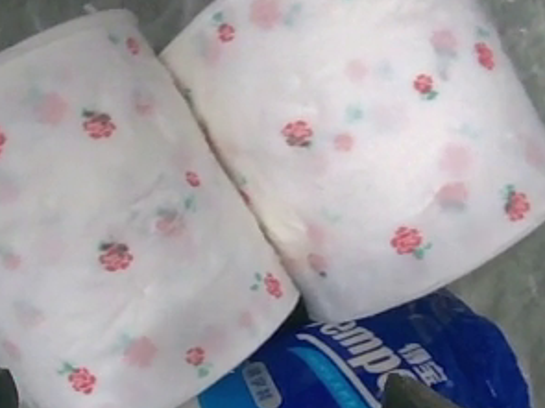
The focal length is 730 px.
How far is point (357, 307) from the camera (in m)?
0.249
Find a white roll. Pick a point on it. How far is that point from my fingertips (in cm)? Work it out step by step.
Where the fingertips would meet: pixel (231, 395), depth ≈ 14.9 cm
White roll: pixel (361, 100), depth ≈ 22.0 cm
Ahead = object depth − fingertip depth = 22.0 − 14.9 = 7.1 cm
Right of the fingertips ≈ 4.0 cm
Down from the fingertips ≈ -8.1 cm
Distance = √(ahead² + right² + down²) = √(7.1² + 4.0² + (-8.1)²) = 11.5 cm
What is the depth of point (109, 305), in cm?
21.4
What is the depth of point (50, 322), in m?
0.216
